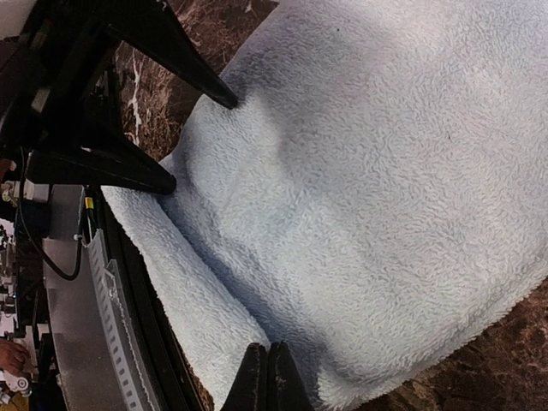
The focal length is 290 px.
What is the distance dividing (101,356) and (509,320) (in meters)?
0.340

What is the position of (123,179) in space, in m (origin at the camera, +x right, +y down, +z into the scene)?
(-0.070, -0.013, 0.132)

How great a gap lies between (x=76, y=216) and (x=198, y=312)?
1.164 ft

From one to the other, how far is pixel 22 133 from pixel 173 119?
0.394ft

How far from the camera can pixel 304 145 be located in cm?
10.5

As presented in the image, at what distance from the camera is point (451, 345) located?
71 mm

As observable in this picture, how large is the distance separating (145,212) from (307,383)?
0.356ft

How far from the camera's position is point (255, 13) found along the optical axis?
166 mm

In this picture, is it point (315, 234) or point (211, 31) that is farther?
point (211, 31)

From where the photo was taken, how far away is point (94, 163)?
0.122m

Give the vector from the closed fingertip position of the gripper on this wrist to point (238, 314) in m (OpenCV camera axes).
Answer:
(-0.010, -0.013, 0.006)

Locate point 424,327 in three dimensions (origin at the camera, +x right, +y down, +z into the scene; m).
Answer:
(0.043, 0.033, 0.067)

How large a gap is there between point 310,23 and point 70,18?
0.098 m

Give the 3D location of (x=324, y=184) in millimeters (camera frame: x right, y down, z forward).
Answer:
(19, -7, 97)

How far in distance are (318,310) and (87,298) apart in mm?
310

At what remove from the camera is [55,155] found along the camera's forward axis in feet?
0.352

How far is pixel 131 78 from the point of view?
0.984ft

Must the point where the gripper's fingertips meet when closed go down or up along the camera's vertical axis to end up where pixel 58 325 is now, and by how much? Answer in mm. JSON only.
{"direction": "down", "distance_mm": 170}

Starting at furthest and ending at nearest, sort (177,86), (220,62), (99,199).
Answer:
1. (99,199)
2. (177,86)
3. (220,62)

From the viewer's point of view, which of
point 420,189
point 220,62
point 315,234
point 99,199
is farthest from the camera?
point 99,199

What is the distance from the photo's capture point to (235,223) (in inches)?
4.86

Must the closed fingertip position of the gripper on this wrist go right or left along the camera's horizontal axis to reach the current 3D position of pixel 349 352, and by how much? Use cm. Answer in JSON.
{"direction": "right", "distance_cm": 2.6}

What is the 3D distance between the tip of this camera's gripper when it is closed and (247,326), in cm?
1.3

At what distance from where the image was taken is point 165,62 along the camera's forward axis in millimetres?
105

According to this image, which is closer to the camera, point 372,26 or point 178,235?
point 372,26

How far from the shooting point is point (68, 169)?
0.115 metres
